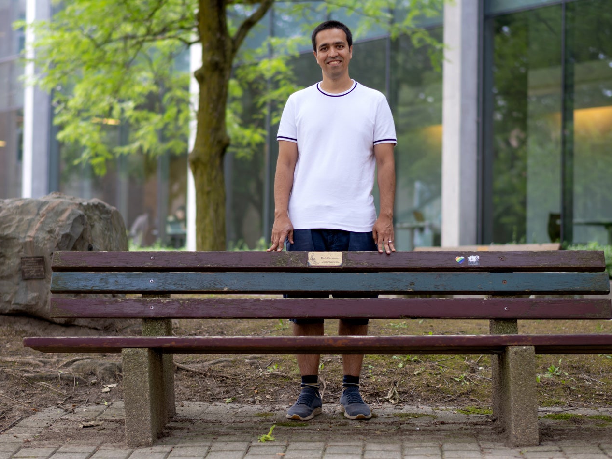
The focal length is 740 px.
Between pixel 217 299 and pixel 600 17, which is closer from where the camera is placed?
pixel 217 299

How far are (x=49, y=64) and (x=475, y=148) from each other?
292 inches

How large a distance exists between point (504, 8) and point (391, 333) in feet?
31.0

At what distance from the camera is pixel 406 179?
1425 cm

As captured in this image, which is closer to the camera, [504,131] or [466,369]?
[466,369]

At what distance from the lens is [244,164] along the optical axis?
53.8 feet

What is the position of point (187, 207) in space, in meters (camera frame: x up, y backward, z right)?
(0.53, -17.55, -2.82)

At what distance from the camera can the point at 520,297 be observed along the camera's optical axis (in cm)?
378

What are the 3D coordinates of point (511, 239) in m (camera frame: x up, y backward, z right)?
(-0.18, -13.13, 3.68)

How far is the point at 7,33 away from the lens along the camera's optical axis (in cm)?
2127

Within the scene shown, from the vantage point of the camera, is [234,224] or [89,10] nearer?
[89,10]

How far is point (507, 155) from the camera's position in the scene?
13218 mm

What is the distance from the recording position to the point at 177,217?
58.7 ft

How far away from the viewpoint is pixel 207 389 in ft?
14.9

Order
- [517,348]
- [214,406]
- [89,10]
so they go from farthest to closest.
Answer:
[89,10] → [214,406] → [517,348]

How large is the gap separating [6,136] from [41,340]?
19.9m

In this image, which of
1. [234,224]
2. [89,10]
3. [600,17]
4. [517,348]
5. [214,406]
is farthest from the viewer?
[234,224]

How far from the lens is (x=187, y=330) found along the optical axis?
5866 mm

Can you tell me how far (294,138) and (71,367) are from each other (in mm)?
2138

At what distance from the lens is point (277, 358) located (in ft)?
16.5

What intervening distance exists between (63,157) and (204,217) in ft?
42.0

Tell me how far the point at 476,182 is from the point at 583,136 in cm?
198

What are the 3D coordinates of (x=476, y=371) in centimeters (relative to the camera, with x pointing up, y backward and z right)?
(-92, -474, 110)
